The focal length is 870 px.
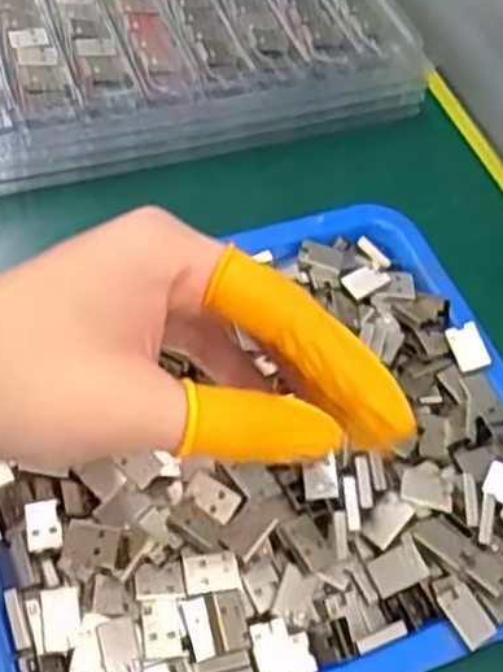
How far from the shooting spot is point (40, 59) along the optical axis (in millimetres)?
383

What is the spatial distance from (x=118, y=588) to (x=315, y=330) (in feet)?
0.397

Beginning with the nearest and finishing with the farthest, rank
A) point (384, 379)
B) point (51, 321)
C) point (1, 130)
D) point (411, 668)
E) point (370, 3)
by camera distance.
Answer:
point (51, 321), point (384, 379), point (411, 668), point (1, 130), point (370, 3)

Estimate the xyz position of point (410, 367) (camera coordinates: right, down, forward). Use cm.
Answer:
(6.2, 1.1, 35.4)

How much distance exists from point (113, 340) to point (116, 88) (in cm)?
20.2

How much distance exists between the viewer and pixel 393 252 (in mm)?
377

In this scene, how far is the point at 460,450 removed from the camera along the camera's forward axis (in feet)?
1.081

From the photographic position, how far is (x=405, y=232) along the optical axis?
1.248 feet

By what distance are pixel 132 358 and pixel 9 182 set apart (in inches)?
7.55

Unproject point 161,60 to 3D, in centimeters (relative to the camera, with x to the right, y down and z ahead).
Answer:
(-4.2, -12.9, 39.5)

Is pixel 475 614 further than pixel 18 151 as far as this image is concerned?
No

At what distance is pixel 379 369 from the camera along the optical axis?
241mm

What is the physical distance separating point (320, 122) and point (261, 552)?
0.718ft

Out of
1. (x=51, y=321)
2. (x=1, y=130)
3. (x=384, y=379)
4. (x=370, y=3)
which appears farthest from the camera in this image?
(x=370, y=3)

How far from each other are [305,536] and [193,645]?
0.051 m

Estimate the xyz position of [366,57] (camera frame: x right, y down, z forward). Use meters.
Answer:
(0.055, -0.134, 0.413)

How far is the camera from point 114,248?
222 millimetres

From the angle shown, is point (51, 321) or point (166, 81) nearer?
point (51, 321)

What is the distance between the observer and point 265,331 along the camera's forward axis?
0.759 feet

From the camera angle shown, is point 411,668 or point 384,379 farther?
point 411,668

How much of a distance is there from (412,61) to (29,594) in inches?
11.88

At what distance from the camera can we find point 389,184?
0.454 metres

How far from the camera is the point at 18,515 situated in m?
0.299
